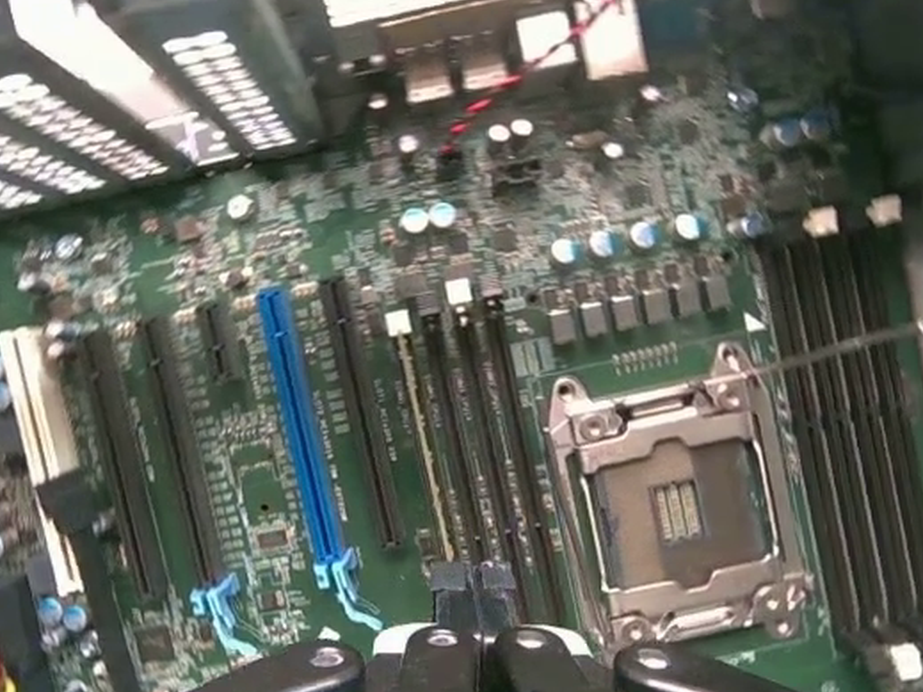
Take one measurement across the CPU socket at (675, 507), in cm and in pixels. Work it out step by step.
True size: about 8.4 cm
Edge pixels: (651, 390), (702, 633)
Apparent size = sqrt((702 - 651)^2 + (633 - 390)^2) = 248 px
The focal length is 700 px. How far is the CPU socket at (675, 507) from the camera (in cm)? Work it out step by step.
Distance from the camera = focal length * true size / apparent size = 700 * 8.4 / 248 = 23.7 cm
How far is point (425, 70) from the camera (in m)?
0.217
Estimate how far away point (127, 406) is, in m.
0.235
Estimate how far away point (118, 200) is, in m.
0.234
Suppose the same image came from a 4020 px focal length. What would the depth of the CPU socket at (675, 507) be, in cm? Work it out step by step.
Distance from the camera = focal length * true size / apparent size = 4020 * 8.4 / 248 = 136.2 cm
